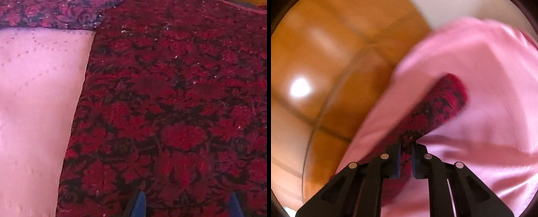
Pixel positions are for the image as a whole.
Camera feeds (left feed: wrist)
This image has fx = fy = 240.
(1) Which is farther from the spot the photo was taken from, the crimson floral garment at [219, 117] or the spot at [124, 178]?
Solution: crimson floral garment at [219, 117]
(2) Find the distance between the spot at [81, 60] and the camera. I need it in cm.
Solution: 21.6
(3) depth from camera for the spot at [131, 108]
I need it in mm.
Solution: 162
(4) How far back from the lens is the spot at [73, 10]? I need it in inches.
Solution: 9.4
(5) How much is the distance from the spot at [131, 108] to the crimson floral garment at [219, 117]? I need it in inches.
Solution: 2.5
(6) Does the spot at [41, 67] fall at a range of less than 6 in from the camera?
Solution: no
